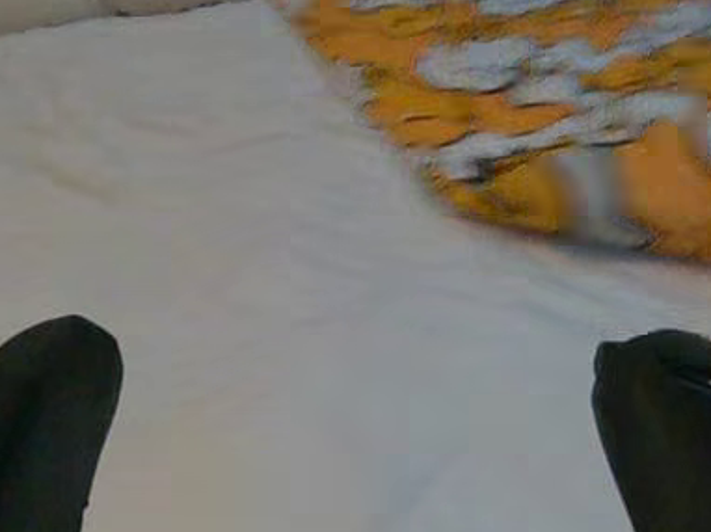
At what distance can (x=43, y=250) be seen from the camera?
0.516 m

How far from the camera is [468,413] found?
0.376 metres

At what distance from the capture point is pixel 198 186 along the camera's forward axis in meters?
0.596

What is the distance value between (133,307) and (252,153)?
23.3cm

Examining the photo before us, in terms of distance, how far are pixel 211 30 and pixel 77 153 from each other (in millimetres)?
366

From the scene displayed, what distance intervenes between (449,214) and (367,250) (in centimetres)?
7.2

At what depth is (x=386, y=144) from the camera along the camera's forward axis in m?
0.651

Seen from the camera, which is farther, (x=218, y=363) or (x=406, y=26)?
(x=406, y=26)

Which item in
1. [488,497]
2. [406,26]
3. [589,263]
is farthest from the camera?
[406,26]

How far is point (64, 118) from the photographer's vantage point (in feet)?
2.399

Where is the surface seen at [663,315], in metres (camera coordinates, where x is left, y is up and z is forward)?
(-0.172, -0.028, 0.440)

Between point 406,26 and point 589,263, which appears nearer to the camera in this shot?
point 589,263

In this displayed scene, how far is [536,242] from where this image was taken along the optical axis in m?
0.509

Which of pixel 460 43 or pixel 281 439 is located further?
pixel 460 43

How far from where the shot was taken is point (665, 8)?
95.1 cm

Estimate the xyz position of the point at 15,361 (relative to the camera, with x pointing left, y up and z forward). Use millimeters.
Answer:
(37, -11, 80)

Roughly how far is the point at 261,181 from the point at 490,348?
260 mm

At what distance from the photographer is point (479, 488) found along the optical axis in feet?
1.100

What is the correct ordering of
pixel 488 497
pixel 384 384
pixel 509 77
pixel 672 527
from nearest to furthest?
1. pixel 672 527
2. pixel 488 497
3. pixel 384 384
4. pixel 509 77

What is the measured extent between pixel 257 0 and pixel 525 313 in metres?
0.780

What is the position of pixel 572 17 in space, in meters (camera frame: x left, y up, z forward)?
(-0.251, 0.288, 0.925)

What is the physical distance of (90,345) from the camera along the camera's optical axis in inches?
3.61

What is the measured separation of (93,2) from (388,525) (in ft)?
3.091
